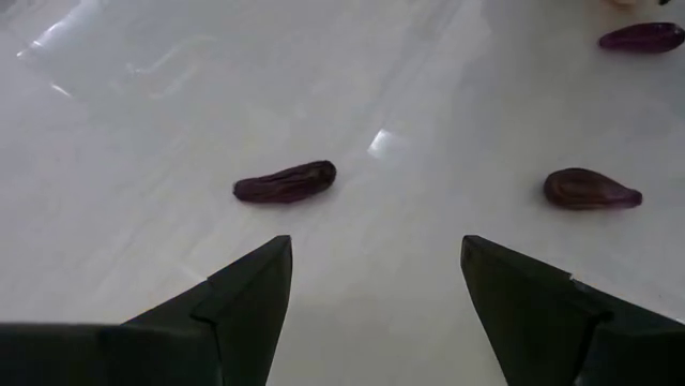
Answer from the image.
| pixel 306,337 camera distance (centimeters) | 18.0 |
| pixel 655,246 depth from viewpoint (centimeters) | 21.3 |
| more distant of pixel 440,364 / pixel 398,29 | pixel 398,29 |
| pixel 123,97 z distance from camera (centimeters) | 22.0 |
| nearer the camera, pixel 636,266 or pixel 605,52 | pixel 636,266 |
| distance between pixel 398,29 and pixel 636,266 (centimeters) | 22.2 |
